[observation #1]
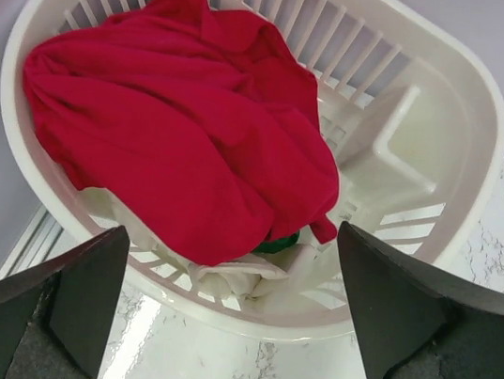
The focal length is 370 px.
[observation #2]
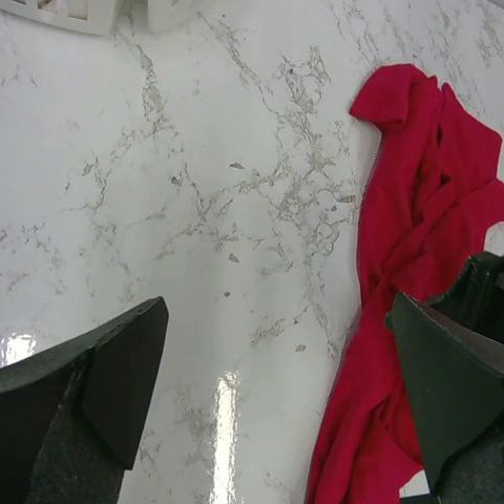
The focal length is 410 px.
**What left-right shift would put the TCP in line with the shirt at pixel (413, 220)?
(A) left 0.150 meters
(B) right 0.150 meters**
(B)

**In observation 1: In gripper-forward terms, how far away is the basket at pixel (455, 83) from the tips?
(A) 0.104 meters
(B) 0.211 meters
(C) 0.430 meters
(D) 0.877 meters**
(B)

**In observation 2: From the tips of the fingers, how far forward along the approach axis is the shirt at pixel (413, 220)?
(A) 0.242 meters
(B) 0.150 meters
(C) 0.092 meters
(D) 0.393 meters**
(A)

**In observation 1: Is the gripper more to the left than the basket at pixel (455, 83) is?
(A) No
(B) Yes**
(B)

